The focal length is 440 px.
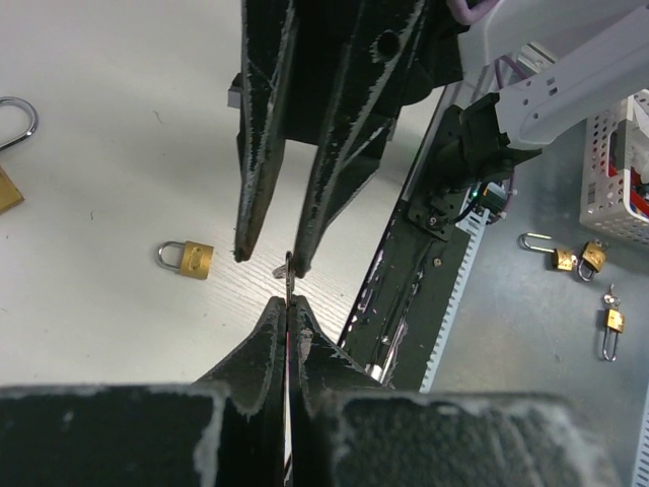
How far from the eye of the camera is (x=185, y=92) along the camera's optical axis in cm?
51.1

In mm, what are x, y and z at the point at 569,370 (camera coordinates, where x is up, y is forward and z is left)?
(-176, 627, -337)

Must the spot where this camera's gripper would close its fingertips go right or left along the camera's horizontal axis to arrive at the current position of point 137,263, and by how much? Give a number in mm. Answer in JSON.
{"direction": "left", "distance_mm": 187}

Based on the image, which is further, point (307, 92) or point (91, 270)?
point (91, 270)

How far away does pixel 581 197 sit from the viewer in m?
0.70

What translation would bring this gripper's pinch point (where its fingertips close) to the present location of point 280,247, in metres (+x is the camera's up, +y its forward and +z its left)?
(0.015, 0.367, 0.040)

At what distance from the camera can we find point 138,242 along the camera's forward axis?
45.8 centimetres

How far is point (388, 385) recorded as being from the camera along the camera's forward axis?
0.52m

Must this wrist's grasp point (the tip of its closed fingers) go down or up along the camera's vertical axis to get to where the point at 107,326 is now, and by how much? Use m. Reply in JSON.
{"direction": "down", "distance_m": 0.065}

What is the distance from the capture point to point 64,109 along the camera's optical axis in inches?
18.02

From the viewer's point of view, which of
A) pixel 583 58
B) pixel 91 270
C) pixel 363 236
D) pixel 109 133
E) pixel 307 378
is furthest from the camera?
pixel 363 236

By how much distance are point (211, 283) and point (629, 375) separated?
2.018ft

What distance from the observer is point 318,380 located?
0.08 m

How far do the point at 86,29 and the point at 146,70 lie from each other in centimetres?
8.0

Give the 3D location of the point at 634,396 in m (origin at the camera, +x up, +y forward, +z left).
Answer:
(-0.220, 0.659, -0.445)

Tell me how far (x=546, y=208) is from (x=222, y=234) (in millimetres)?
483

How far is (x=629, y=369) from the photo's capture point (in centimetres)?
66.6

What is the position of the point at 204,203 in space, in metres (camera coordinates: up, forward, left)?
(0.046, 0.493, 0.138)

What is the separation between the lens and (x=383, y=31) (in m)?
0.14

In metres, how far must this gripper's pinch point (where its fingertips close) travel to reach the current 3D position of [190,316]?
0.34

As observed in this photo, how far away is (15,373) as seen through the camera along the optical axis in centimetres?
39.3

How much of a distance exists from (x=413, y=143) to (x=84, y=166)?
41.6 cm

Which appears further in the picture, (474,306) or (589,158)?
(589,158)

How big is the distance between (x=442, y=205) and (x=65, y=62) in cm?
48.6

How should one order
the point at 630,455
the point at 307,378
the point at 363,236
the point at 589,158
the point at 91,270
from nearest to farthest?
the point at 307,378 → the point at 91,270 → the point at 363,236 → the point at 630,455 → the point at 589,158

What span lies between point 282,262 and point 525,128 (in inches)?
11.49

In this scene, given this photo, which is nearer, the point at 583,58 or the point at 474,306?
the point at 583,58
